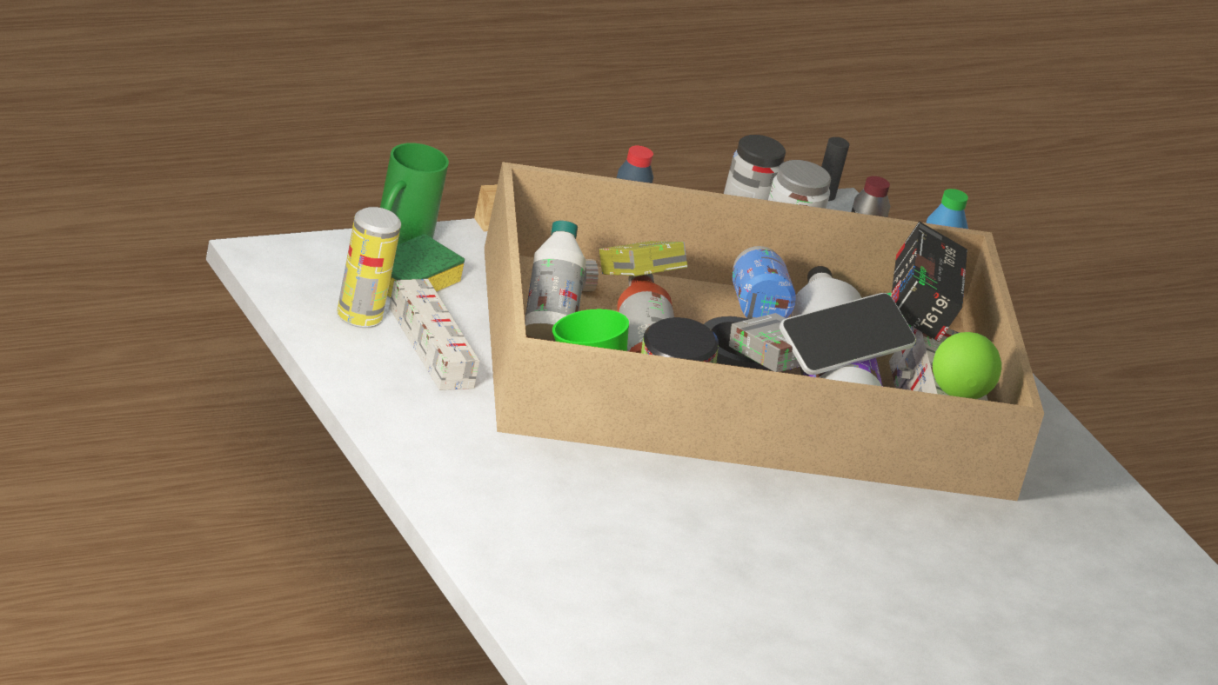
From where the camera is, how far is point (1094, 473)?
4.44 metres

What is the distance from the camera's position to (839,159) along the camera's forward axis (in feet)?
15.89

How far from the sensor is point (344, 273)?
4.37 m

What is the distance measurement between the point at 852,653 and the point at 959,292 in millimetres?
595

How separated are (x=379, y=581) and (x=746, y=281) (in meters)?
0.93

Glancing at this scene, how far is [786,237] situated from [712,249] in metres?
0.09

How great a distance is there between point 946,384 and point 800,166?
46.1 centimetres

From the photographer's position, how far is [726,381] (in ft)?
13.93

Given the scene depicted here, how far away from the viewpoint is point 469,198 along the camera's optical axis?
6099 millimetres

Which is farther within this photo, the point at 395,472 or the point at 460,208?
the point at 460,208

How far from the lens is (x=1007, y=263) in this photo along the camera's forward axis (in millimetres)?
6272

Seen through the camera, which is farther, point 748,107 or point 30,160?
point 748,107

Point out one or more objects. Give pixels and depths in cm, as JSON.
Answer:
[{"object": "can", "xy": [680, 340], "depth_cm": 431.0}]

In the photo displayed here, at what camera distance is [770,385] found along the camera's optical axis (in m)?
4.25

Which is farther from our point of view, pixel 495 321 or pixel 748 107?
pixel 748 107

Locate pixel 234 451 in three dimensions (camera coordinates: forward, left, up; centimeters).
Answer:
(535.9, 52.2, -15.2)

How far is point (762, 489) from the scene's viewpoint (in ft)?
14.01

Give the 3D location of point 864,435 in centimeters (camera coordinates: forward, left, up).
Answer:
(429.6, -28.5, -10.4)
